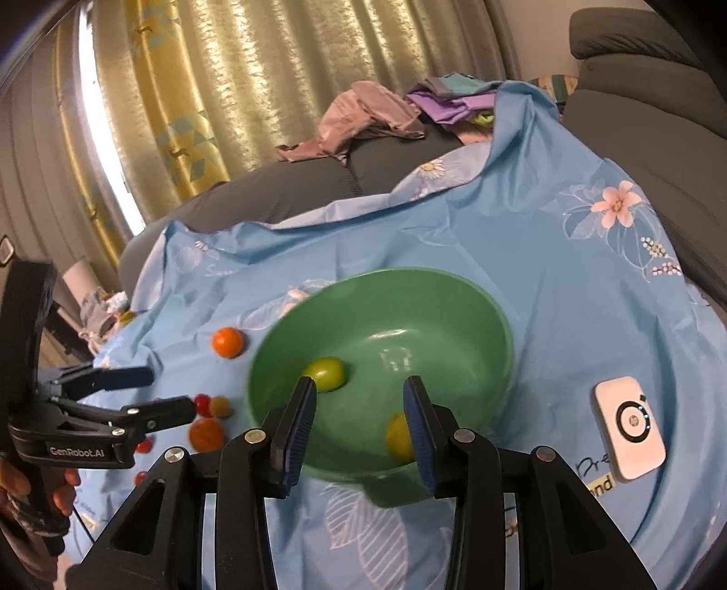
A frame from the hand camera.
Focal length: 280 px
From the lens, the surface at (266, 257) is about 61.6 cm away.
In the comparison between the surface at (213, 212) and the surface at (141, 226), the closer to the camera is the surface at (213, 212).
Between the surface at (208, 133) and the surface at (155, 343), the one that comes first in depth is the surface at (155, 343).
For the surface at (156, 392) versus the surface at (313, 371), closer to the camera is the surface at (313, 371).
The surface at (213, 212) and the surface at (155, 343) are 34.5 cm apart.
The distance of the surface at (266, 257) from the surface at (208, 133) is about 73.3 cm.
